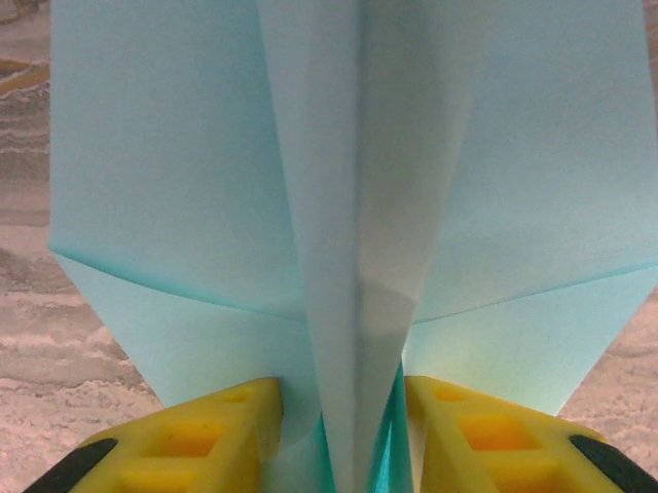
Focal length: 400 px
- point column 431, row 108 distance from lens: 7.5 cm
- point column 144, row 318 z-depth: 8.7 cm
- point-to-point distance point column 144, row 318–point column 305, row 81: 6.0 cm
- distance between point column 556, row 187 and point column 431, row 108: 2.9 cm
- depth to point column 25, row 28: 7.4 cm
